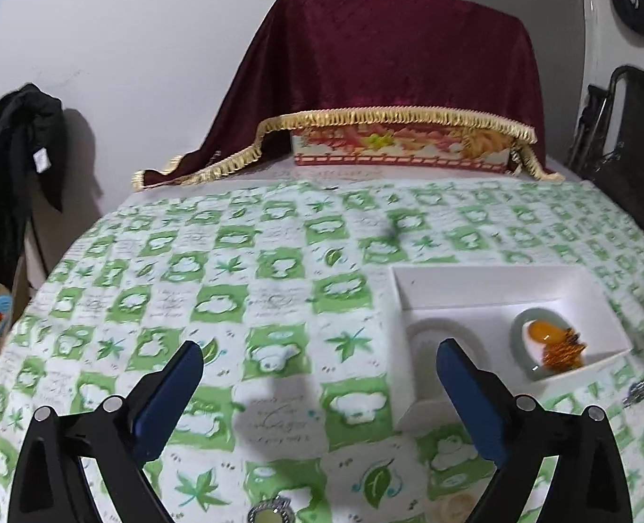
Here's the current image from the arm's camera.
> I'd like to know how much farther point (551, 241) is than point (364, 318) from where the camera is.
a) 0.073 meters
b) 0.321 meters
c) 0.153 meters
a
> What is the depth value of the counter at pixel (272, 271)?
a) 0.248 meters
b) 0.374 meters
a
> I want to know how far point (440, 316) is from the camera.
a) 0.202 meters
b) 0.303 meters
a
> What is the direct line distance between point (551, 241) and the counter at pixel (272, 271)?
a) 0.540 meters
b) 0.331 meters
b
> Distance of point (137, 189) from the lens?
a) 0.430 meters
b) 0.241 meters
a
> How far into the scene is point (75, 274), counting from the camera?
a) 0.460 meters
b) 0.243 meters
b
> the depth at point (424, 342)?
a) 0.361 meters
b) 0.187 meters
b
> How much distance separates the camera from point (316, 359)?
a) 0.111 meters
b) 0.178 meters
b
